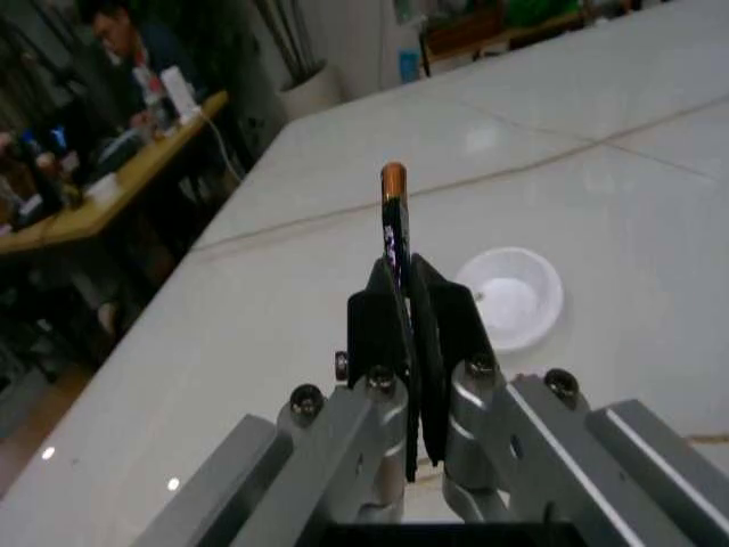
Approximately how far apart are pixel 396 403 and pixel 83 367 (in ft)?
7.408

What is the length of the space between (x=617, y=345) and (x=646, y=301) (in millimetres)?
39

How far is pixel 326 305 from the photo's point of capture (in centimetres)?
40.9

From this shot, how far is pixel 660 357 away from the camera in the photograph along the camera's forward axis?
240mm

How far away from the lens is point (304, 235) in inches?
20.48

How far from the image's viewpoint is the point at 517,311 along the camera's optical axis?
0.301 meters

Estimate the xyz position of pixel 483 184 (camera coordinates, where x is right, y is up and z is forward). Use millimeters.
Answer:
(145, 79, 432)

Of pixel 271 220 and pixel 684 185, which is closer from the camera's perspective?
pixel 684 185

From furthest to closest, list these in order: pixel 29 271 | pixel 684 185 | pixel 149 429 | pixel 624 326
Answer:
pixel 29 271 → pixel 149 429 → pixel 684 185 → pixel 624 326

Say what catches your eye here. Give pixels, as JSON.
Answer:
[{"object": "small battery", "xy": [393, 211]}]

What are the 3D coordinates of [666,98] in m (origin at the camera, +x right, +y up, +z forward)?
(0.331, 0.141, 0.392)

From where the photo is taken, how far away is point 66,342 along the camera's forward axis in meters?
1.769

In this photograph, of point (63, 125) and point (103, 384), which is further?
point (63, 125)

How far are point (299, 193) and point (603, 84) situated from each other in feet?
1.444

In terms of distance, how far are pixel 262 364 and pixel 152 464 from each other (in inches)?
5.01

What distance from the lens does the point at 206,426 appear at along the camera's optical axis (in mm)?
366

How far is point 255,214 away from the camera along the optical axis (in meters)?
0.627

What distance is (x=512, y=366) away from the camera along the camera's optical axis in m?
0.273
